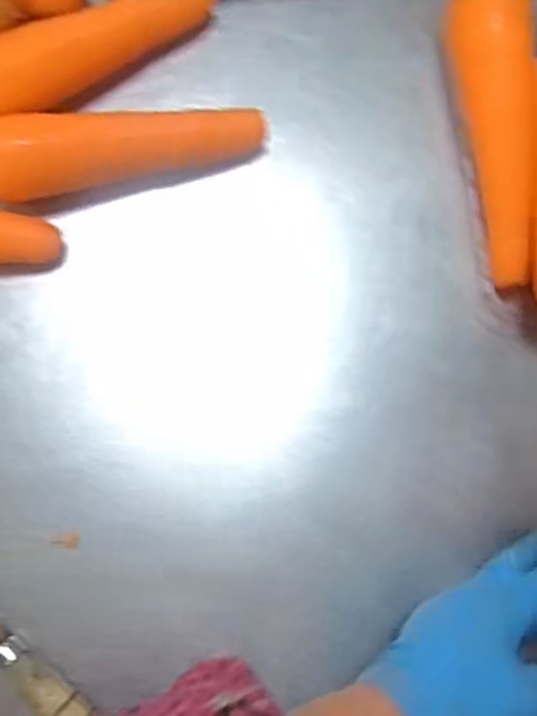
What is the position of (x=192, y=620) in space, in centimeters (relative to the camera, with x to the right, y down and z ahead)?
(-4.6, 15.9, 44.7)

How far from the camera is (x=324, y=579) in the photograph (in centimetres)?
45.5

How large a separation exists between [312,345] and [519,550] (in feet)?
0.56

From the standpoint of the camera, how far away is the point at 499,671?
344 millimetres

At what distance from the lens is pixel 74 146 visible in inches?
17.83

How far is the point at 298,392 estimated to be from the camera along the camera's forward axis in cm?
48.0

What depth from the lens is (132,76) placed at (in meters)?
0.50

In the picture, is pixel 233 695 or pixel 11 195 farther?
pixel 11 195

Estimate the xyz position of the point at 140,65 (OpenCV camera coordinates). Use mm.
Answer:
(-84, -188, 499)

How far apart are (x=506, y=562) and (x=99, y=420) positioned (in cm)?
24.7

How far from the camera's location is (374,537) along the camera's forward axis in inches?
18.16

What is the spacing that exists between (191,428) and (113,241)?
0.419ft

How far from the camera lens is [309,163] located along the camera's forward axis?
50.7 cm

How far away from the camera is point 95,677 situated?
0.43 meters

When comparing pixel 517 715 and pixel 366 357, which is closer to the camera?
pixel 517 715

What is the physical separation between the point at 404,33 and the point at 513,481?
0.30 meters

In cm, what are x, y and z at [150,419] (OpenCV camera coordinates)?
(-7.4, 3.9, 46.8)

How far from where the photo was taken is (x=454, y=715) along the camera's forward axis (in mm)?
328

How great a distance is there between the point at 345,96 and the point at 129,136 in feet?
0.48

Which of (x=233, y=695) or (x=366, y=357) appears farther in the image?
(x=366, y=357)

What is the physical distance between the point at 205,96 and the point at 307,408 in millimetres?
214
